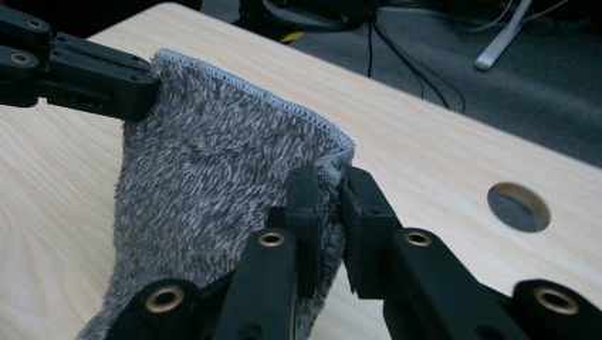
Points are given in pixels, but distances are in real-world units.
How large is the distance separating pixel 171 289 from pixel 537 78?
1.790 m

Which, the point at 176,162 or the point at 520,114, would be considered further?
the point at 520,114

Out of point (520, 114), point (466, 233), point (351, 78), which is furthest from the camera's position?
point (520, 114)

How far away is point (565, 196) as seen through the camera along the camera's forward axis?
10.75 inches

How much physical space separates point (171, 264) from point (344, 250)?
0.067 meters

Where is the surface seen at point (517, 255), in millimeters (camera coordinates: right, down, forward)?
(170, 68, 240)

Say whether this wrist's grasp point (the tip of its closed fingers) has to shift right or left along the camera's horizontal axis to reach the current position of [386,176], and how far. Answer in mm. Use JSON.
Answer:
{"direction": "right", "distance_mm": 71}

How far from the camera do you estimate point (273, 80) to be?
0.373 meters

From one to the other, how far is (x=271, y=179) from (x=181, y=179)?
1.65 inches

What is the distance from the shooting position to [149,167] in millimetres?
132

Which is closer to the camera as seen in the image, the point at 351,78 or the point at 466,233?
the point at 466,233

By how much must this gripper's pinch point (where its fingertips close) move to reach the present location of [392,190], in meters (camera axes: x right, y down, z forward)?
(0.074, 0.012, 0.164)

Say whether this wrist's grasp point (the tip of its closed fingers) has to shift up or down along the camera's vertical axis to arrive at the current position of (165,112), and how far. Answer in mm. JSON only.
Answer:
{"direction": "up", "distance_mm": 31}

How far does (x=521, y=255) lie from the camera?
24.0 centimetres

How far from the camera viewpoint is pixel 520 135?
3.889 feet

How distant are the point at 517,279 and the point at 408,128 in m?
0.165

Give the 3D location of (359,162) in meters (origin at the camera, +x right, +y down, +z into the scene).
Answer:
(0.057, -0.007, 0.296)

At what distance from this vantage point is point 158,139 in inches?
5.24

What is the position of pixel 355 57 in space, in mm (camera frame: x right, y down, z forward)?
(267, -544, 1489)

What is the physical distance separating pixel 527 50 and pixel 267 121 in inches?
75.48

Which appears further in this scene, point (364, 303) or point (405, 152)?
point (405, 152)

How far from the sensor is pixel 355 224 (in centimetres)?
7.7

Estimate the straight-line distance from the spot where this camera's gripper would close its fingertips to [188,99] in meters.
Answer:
0.067

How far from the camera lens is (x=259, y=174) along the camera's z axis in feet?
0.340

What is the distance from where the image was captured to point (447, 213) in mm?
263

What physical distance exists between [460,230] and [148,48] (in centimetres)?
43.1

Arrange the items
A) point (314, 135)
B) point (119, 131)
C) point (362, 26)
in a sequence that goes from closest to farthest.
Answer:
point (314, 135)
point (119, 131)
point (362, 26)
